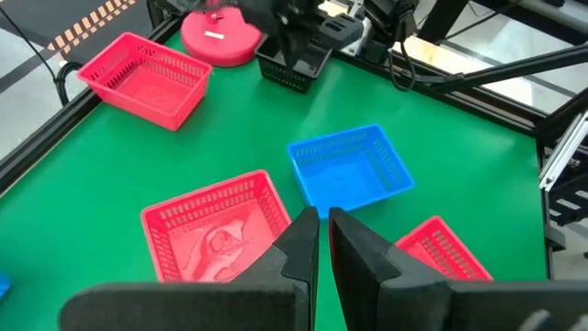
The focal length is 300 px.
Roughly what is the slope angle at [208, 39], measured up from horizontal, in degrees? 4 deg
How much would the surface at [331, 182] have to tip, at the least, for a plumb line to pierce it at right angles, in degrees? 0 deg
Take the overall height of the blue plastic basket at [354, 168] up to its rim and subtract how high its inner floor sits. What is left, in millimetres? 55 millimeters
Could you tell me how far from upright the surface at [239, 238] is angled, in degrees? 90 deg
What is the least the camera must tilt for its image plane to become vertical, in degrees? 59 deg
